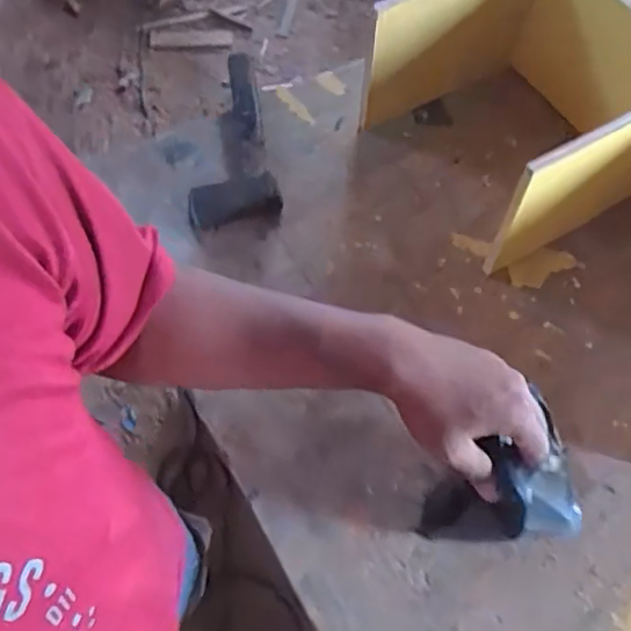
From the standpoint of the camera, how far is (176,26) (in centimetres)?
260.2

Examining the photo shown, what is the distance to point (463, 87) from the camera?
1071 millimetres

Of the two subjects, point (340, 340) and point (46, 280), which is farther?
point (340, 340)

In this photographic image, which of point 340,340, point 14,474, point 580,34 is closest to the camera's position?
point 14,474

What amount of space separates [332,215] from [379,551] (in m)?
0.457

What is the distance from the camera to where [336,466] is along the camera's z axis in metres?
0.726

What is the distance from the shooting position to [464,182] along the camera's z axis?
0.964 m

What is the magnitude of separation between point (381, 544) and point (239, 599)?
845 millimetres

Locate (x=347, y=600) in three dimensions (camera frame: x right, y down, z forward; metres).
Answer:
(0.033, 0.291, 0.672)

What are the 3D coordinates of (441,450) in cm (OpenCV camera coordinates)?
(9.2, 9.9, 48.3)

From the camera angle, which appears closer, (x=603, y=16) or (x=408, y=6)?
(x=603, y=16)

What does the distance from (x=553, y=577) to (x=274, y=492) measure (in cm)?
30.2

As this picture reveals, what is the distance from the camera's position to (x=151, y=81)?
222.6 cm

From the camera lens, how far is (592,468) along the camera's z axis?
29.07 inches

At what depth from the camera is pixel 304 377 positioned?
0.495 metres

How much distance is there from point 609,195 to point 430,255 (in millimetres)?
273

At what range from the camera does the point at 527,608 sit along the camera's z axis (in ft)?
2.165

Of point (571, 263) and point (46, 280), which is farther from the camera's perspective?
point (571, 263)

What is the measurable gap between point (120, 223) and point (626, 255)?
73.1cm

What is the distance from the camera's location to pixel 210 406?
0.751 metres

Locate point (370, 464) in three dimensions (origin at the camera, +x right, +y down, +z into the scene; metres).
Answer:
(0.061, 0.165, 0.727)

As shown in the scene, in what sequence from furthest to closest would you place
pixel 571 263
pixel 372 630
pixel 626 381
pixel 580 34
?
pixel 580 34, pixel 571 263, pixel 626 381, pixel 372 630

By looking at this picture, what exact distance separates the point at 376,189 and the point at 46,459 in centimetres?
73.2
